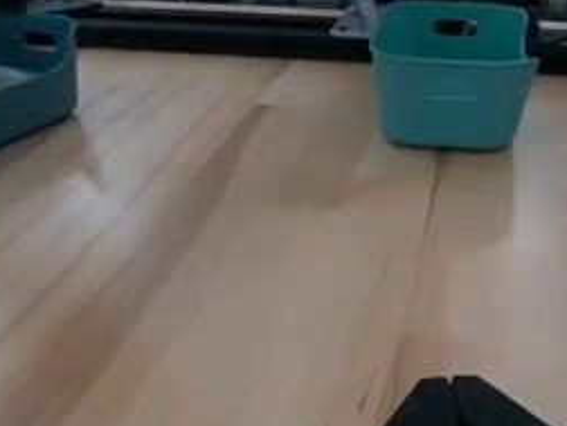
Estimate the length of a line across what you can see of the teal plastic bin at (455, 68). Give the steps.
Physical size ≈ 9.4 cm
Edge pixels: (376, 76), (532, 76)
Size in pixels = 532 − 376 = 156 px
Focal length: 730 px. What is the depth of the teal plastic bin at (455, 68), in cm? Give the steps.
Distance from the camera = focal length × physical size ÷ size in pixels = 730 × 9.4 ÷ 156 = 44.0 cm
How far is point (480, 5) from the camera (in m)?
0.55
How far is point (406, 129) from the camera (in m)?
0.46
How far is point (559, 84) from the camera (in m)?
0.58
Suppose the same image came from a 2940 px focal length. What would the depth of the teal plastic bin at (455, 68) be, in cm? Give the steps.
Distance from the camera = focal length × physical size ÷ size in pixels = 2940 × 9.4 ÷ 156 = 177.2 cm
